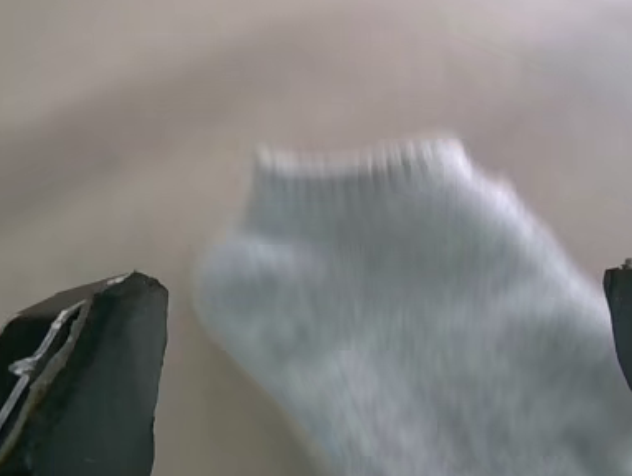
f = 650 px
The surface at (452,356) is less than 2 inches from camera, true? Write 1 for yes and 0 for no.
0

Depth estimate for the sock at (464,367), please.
146 millimeters.

